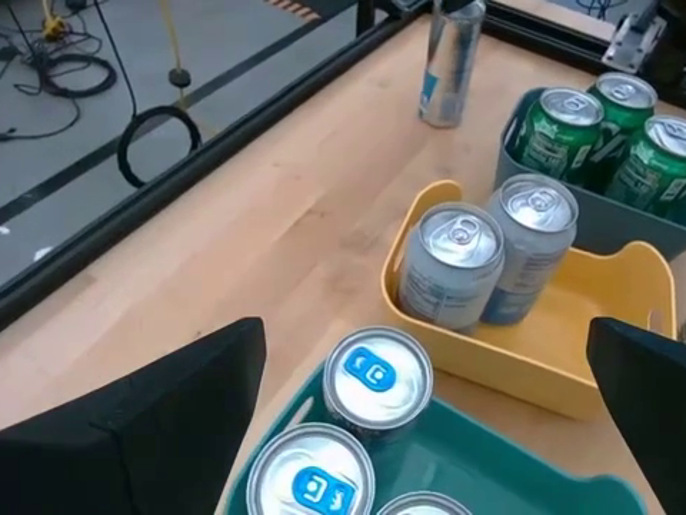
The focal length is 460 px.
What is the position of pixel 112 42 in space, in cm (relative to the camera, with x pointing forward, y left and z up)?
(234.3, 110.3, 103.7)

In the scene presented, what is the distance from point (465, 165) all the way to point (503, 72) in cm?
22.3

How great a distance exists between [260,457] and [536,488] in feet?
0.664

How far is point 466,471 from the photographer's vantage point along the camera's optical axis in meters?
0.312

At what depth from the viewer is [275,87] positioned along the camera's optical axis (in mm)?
2201

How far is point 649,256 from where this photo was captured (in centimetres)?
33.9

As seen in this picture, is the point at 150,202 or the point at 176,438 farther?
the point at 150,202

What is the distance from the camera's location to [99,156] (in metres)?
1.882

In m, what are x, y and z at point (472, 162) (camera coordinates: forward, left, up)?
(0.521, -0.149, 0.109)

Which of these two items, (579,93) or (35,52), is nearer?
(579,93)

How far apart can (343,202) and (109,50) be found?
2380mm

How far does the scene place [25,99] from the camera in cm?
209.9

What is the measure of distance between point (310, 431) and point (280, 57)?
2.463 m

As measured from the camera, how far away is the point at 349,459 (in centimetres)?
19.5

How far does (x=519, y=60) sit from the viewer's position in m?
0.666

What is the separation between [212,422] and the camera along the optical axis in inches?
3.42

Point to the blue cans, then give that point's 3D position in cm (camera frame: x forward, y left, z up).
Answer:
[376, 379], at (21.4, -1.6, -5.7)
